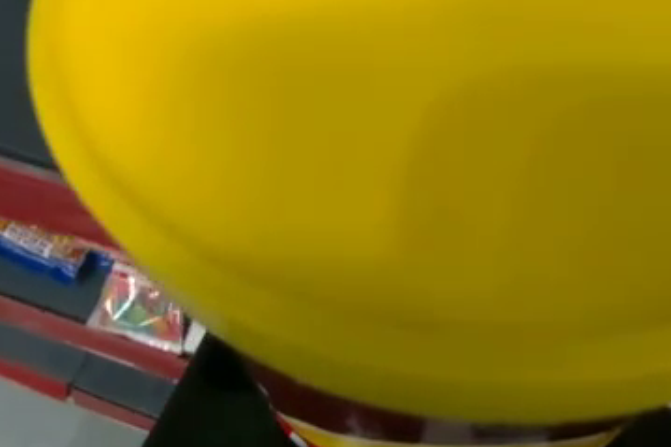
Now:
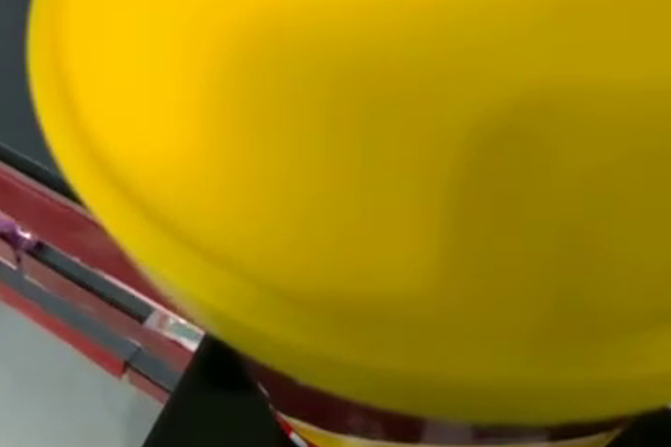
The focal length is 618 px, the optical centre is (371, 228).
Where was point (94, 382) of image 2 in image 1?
[37, 412]
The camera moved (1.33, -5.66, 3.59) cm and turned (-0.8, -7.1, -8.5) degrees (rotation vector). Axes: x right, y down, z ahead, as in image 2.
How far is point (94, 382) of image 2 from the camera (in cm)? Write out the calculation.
Same point in image 1: (37, 412)
Lens distortion: small
Corrected for the turn = (37, 412) rotated by (0.8, 7.1, 8.5) degrees = (110, 350)
Shift in y = 350 - 382 = -32 px
Pixels from centre = 350 - 228 = 122 px
Depth = (focal length × move down - pixels from centre × move ahead) / shift = (618 × (-5.66) - 122 × 3.59) / (-32) = (-3497.88 - 437.98) / (-32) = -3935.86 / (-32) = 123.0 cm
